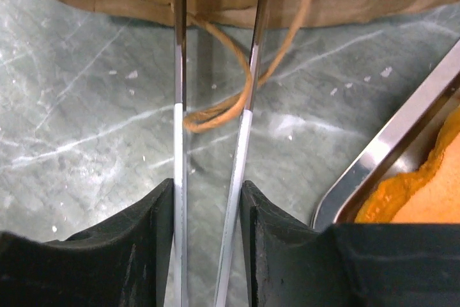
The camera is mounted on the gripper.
### If each half of the frame held a separate inventory, which half's inventory, left or right, would contain the silver metal tray at (394, 155)?
[1] right [2] left
[1]

### Which of the image's two halves, right or left, should you print if you want the orange-brown fake bread at (435, 194) in the print?
[1] right [2] left
[1]

